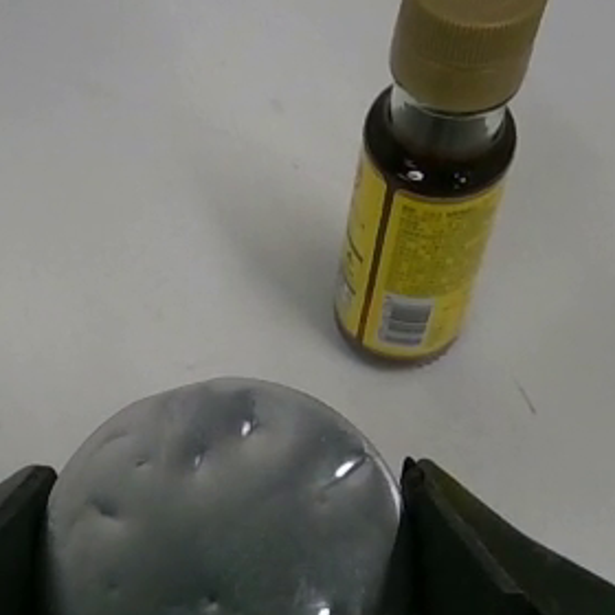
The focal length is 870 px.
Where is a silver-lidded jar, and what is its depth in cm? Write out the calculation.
Location: (227, 567)
Edges: (42, 574), (411, 574)
Apparent size = 411 - 42 = 369 px
True size: about 5.4 cm
Depth = focal length * true size / apparent size = 870 * 5.4 / 369 = 12.7 cm
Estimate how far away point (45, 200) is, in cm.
33.0
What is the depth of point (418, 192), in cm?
20.8
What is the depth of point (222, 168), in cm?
33.2
